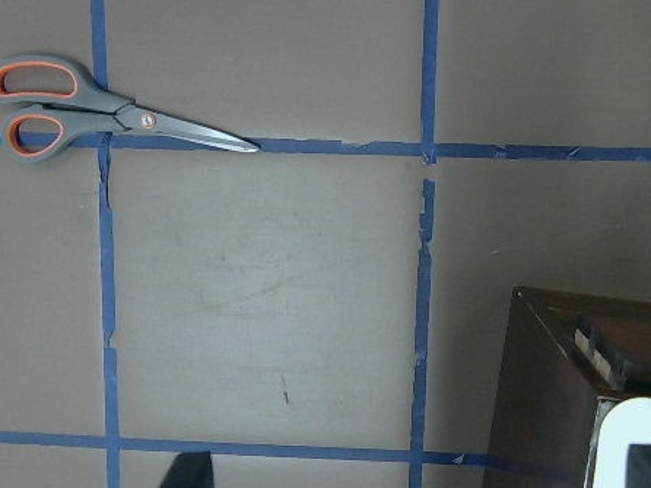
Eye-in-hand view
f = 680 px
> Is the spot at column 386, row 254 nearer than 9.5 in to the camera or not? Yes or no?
no
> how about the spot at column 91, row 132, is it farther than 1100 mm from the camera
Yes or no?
no
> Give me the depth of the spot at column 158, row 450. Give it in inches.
21.6 in.
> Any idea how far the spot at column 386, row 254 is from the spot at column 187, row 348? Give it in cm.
It's about 17.0 cm.
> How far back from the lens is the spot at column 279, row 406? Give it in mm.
Depth: 532 mm.
